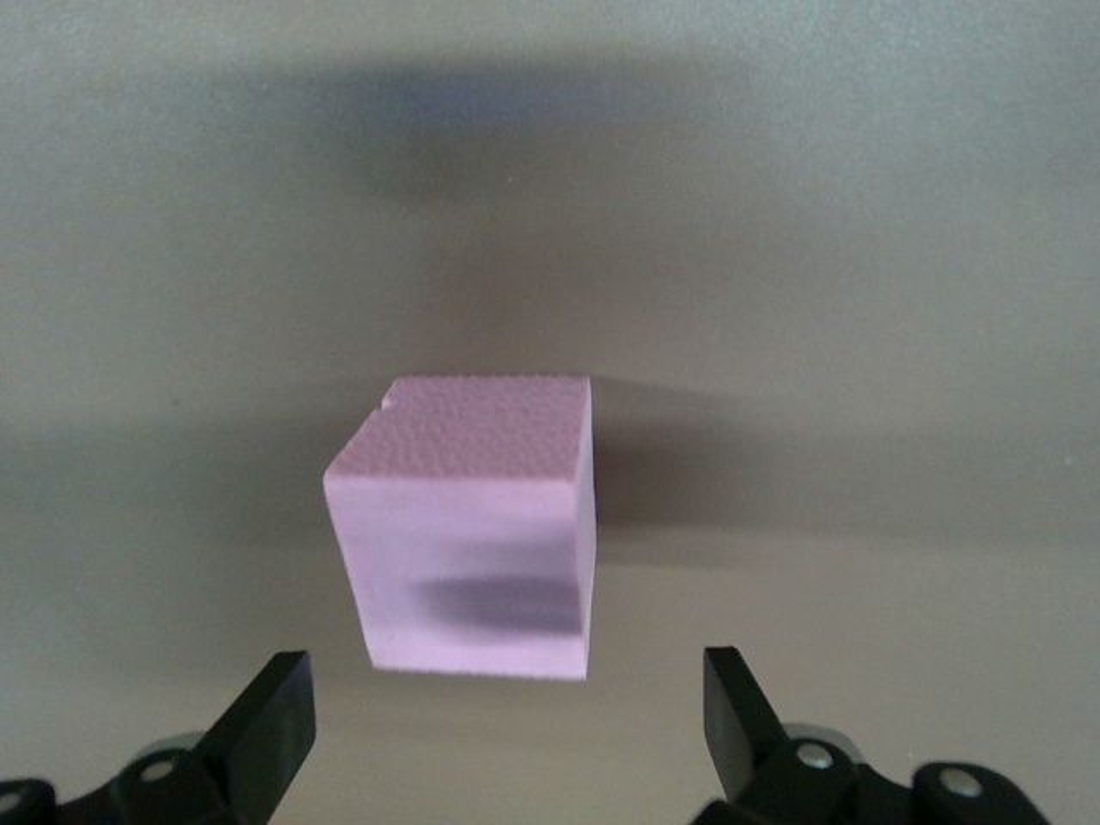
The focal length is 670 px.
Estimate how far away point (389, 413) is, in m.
0.185
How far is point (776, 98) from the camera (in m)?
0.160
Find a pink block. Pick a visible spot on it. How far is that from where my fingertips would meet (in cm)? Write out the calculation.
Where the fingertips would meet: pixel (510, 657), depth ≈ 16.4 cm
Pink block: pixel (459, 497), depth ≈ 15.2 cm
Forward = object depth - fingertip depth = 15.2 - 16.4 = -1.2 cm
Right of the fingertips ≈ -1.1 cm
Down from the fingertips ≈ -4.1 cm
Distance = √(forward² + right² + down²) = √((-1.2)² + (-1.1)² + (-4.1)²) = 4.4 cm
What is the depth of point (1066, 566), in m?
0.211
